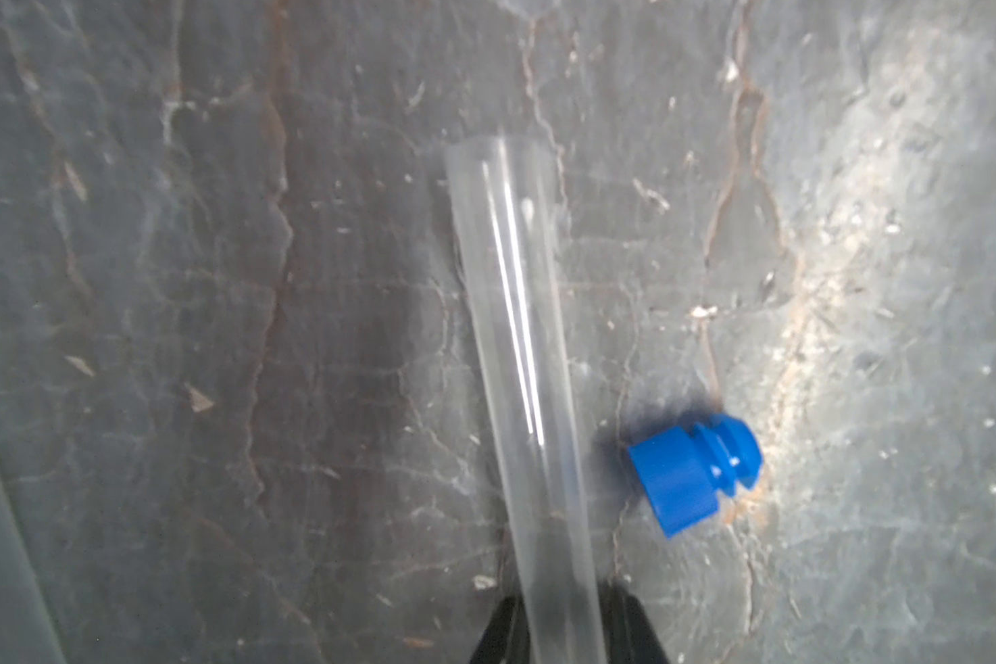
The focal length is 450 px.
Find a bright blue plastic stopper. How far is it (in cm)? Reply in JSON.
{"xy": [691, 464], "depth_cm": 7.5}
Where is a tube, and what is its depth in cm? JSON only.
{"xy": [502, 171], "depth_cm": 7.8}
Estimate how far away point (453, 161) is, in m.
0.08
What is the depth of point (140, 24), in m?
0.08
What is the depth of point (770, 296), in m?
0.08
